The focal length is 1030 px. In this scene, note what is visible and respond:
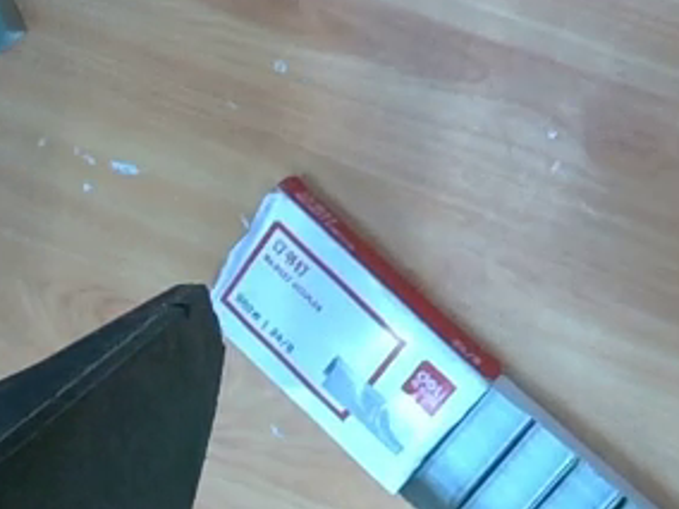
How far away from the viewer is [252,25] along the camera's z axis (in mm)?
250

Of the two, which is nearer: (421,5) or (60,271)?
(421,5)

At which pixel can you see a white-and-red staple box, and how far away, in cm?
(443, 409), 23.5 cm

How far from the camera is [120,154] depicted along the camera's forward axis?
0.903 feet

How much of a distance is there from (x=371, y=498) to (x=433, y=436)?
33 mm

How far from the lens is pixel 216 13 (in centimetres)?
25.4

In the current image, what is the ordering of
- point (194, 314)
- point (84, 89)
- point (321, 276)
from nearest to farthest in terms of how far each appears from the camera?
point (194, 314) → point (321, 276) → point (84, 89)

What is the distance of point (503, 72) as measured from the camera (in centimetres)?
22.4

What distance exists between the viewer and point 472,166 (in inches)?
9.11

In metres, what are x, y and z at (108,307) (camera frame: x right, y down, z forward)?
(-0.060, 0.014, 0.287)

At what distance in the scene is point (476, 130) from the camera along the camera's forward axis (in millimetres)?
229

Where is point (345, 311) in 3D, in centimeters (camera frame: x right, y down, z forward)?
(0.2, 1.3, 24.1)

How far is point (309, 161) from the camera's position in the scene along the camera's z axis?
0.25m

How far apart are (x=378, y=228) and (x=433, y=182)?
1.8 cm

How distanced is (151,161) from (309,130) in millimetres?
47

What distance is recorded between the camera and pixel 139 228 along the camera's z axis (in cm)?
27.7

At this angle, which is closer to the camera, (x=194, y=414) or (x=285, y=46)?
(x=194, y=414)

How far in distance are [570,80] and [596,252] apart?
3.8 centimetres
